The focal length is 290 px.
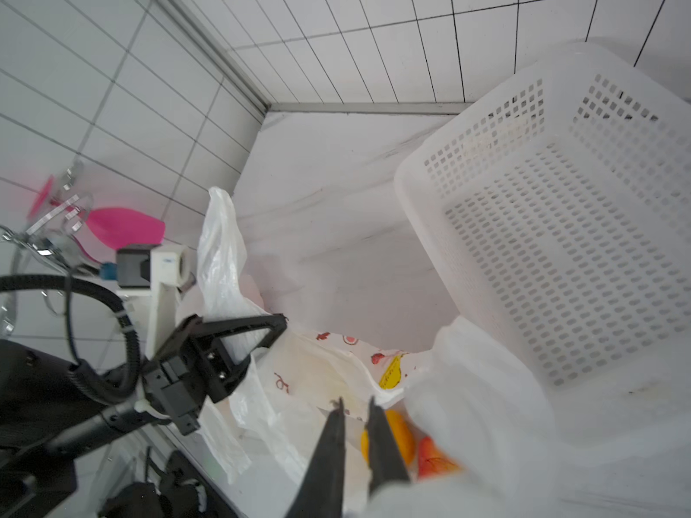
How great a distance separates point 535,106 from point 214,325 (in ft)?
1.472

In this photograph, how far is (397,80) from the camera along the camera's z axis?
0.519m

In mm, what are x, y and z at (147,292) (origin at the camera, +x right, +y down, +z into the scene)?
(-163, 26, 246)

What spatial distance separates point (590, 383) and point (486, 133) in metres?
0.309

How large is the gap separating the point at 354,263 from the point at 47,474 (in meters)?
0.397

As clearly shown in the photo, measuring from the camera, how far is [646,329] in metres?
0.311

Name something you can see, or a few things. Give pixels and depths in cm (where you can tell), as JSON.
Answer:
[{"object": "white perforated basket", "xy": [581, 225], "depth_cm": 36.7}, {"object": "yellow-orange fruit", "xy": [400, 435]}, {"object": "peach", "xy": [432, 458]}]

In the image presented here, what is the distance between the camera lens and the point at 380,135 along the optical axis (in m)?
0.563

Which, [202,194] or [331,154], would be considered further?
[202,194]

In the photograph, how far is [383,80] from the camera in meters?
0.537

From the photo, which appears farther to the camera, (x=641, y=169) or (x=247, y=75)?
(x=247, y=75)

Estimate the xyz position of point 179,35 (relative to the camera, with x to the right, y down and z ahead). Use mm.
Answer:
(-330, -418, 591)

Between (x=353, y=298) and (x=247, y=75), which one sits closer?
(x=353, y=298)

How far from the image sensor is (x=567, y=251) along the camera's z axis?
366 mm

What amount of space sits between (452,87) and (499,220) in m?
0.234

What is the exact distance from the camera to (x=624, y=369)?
12.10 inches

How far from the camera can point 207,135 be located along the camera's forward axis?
2.253 feet

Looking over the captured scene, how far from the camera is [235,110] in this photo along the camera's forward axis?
726 mm
